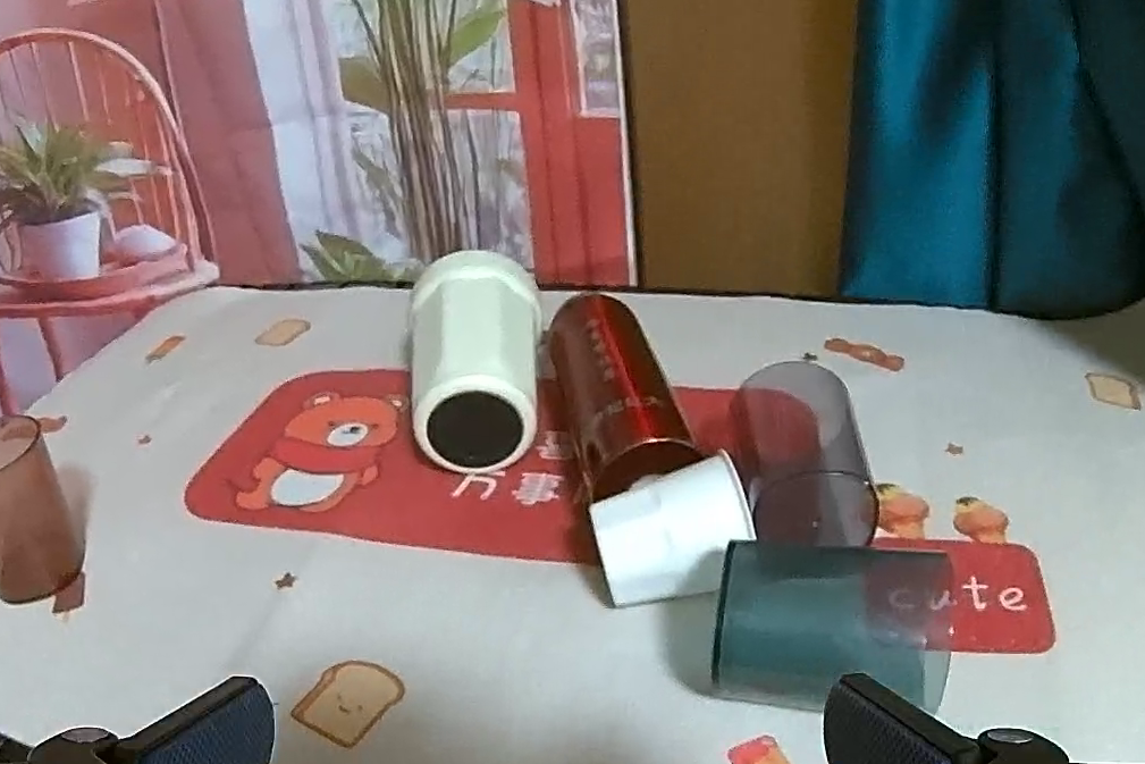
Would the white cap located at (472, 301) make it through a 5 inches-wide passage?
Yes
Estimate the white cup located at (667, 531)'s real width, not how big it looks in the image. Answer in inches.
2.7 inches
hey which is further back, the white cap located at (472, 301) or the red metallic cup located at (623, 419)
The white cap
